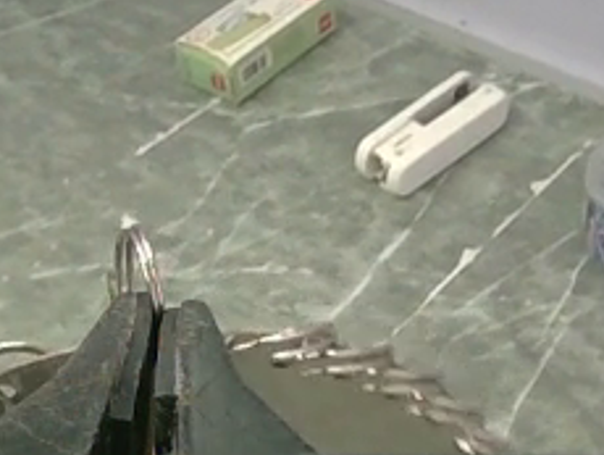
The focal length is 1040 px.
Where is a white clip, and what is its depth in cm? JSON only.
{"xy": [460, 114], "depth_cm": 64.1}
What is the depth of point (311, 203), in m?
0.640
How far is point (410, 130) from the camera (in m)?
0.636
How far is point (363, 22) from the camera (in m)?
0.773
